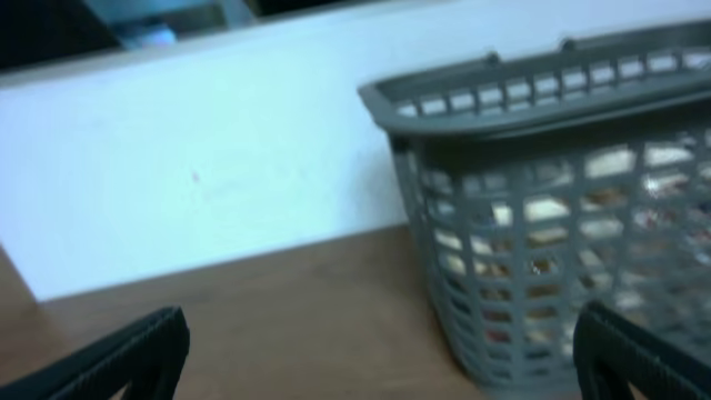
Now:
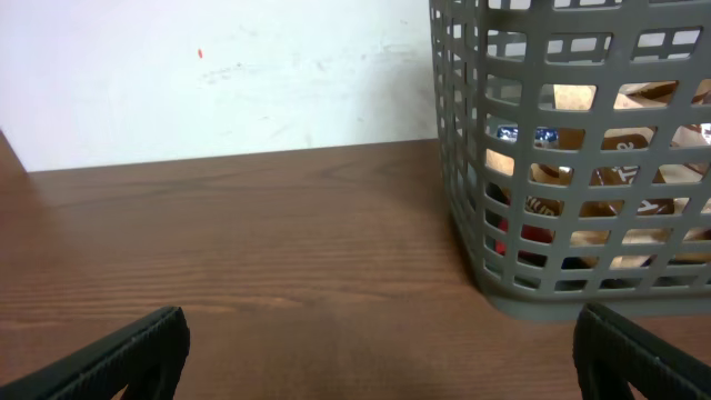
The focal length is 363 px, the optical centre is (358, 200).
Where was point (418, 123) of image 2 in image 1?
[396, 210]
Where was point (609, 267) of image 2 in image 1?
[563, 353]
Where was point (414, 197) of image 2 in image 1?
[401, 286]
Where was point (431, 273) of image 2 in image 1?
[423, 365]
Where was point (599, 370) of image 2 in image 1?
on the gripper
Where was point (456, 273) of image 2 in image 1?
[445, 362]
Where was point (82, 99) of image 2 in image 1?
[90, 229]
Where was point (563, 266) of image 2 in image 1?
[525, 358]
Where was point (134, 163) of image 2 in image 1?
[139, 280]
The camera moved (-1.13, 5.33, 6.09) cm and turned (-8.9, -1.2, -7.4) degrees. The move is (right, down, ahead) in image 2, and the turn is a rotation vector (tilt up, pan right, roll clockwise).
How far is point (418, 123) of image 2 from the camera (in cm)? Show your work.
In image 1: (396, 210)
Lens distortion: small
Corrected for the turn = (396, 210) rotated by (8.9, 1.2, 7.4) degrees = (406, 159)
Disparity in y = 159 − 123 = 36 px
Pixels from centre = 159 − 200 = -41 px
Depth = (focal length × move down − pixels from centre × move ahead) / disparity = (363 × 5.33 − (-41) × 6.09) / 36 = (1934.79 − (-249.69)) / 36 = 2184.48 / 36 = 60.7 cm
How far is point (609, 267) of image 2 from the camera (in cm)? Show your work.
In image 1: (563, 353)
Lens distortion: small
Corrected for the turn = (563, 353) rotated by (8.9, 1.2, 7.4) degrees = (544, 316)
Disparity in x = 544 − 609 = -65 px
Pixels from centre = 544 − 358 = 186 px
Depth = (focal length × move right − pixels from centre × move ahead) / disparity = (363 × (-1.13) − 186 × 6.09) / (-65) = (-410.19 − 1132.74) / (-65) = -1542.93 / (-65) = 23.7 cm
